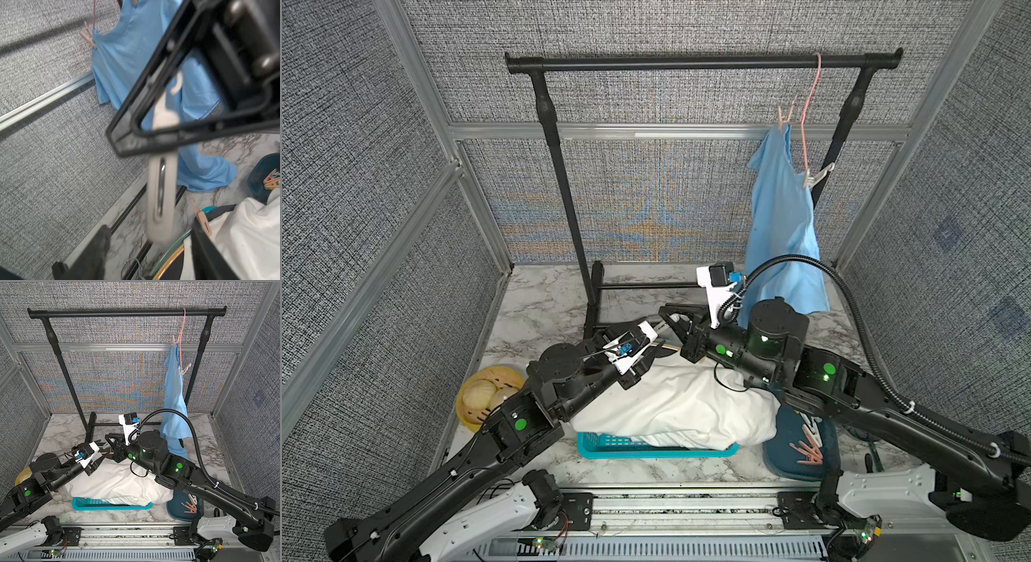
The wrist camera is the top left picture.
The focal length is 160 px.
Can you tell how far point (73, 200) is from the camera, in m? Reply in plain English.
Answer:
Point (73, 200) lies at roughly 0.630 metres from the camera.
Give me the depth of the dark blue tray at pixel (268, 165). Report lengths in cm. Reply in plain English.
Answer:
The dark blue tray at pixel (268, 165) sits 44.1 centimetres from the camera.
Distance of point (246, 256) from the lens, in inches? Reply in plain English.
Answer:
Point (246, 256) is at a depth of 9.3 inches.
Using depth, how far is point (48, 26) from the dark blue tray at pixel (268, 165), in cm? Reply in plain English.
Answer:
The direct distance between point (48, 26) and the dark blue tray at pixel (268, 165) works out to 80.2 centimetres.
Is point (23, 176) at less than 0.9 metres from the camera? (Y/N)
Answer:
Y.
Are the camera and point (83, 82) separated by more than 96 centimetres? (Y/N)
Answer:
N.
